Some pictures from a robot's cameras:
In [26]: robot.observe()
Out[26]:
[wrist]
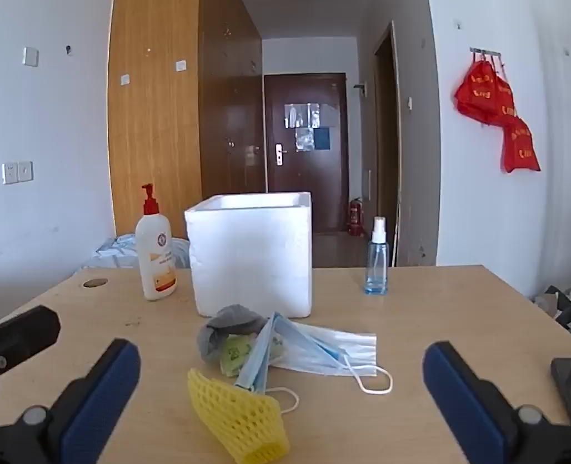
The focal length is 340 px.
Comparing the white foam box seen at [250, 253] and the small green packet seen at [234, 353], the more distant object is the white foam box.
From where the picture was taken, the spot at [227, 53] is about 2.29 metres away.
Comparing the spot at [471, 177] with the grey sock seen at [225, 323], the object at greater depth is the spot at [471, 177].
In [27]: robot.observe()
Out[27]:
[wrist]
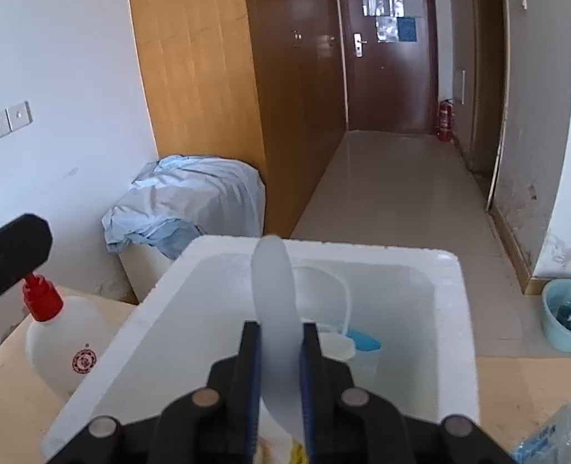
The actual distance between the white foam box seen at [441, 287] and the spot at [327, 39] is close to 2.93 metres.
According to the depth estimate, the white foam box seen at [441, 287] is 0.17 metres from the camera.
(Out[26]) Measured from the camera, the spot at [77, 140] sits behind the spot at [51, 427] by 1.43 metres.
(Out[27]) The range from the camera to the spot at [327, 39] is 2.56 metres.
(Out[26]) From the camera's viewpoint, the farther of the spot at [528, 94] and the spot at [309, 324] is the spot at [528, 94].
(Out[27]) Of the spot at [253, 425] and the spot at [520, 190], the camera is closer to the spot at [253, 425].
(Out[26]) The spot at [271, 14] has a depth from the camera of 3.06 metres.
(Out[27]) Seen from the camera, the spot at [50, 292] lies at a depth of 0.19 metres.
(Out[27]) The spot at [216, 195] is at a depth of 1.28 metres.
